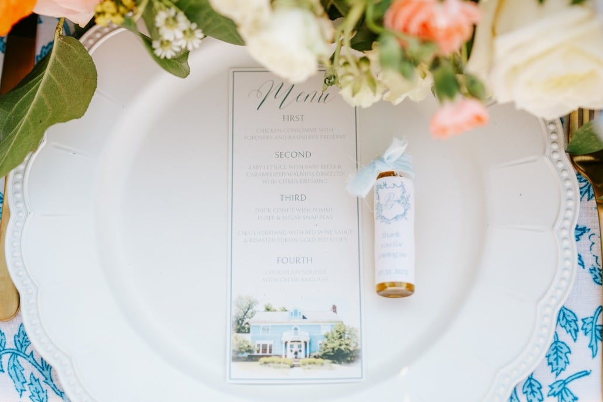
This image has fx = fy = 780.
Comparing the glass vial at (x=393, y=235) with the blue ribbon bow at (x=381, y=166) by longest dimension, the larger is the glass vial.
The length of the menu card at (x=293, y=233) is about 19 cm.
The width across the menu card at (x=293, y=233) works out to 8 cm.
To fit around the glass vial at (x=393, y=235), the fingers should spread 2 cm.
